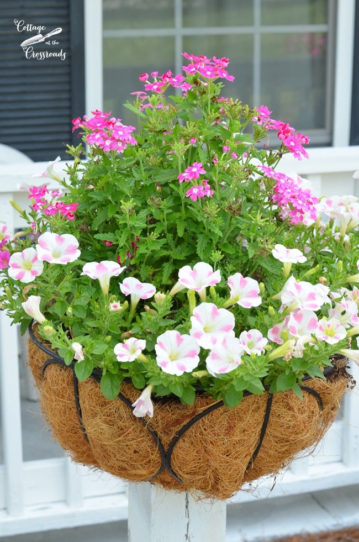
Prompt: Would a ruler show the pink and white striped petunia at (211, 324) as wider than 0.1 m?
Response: no

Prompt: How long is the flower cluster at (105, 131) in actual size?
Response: I make the flower cluster at (105, 131) about 0.08 m.

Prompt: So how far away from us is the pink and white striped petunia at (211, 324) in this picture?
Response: 1.27 m, roughly.

